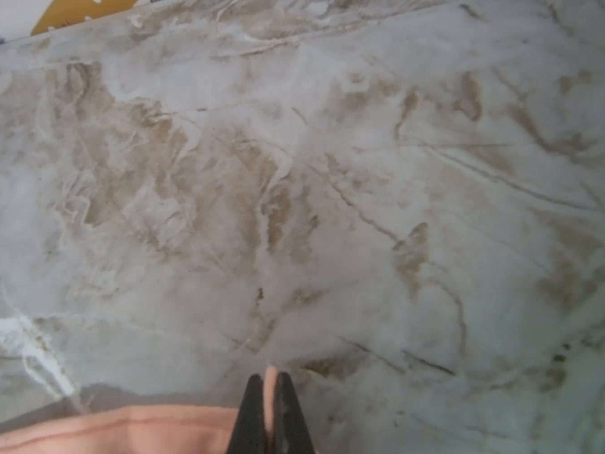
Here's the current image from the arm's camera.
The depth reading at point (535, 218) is 113 mm.
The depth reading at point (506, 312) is 108 mm.
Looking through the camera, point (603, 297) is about 110 mm away.
